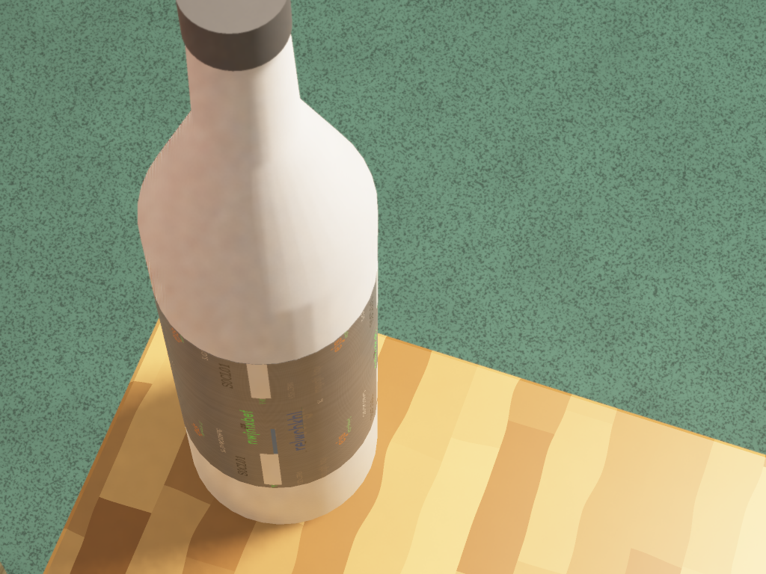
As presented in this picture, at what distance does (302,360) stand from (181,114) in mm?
1035

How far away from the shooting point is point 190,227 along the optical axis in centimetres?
54.3

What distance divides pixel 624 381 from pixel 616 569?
777 millimetres

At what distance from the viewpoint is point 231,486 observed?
697 mm

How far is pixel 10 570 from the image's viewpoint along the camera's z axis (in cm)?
140.7

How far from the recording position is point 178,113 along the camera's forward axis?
160.1 cm

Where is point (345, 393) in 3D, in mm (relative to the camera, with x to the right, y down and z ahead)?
(-13, 37, 636)

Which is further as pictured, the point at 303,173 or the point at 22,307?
the point at 22,307

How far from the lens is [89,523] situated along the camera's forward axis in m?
0.721

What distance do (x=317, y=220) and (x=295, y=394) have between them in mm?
90

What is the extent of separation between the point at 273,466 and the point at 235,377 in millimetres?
77

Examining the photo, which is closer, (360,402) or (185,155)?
(185,155)

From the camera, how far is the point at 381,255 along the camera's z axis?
1536 millimetres

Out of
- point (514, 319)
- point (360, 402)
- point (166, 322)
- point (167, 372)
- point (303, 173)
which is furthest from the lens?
point (514, 319)

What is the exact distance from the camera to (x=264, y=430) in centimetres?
63.7

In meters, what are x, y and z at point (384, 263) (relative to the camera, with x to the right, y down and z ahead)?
(0.002, -0.020, 1.533)

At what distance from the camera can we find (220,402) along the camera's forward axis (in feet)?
2.048

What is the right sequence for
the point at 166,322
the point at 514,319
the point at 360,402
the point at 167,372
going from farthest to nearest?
the point at 514,319 → the point at 167,372 → the point at 360,402 → the point at 166,322

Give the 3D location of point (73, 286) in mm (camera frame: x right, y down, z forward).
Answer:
(-259, 0, 1521)

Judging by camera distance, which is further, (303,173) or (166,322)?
(166,322)

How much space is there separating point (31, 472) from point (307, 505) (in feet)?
2.560

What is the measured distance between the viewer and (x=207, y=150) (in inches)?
20.55

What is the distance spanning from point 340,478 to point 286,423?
0.247 feet
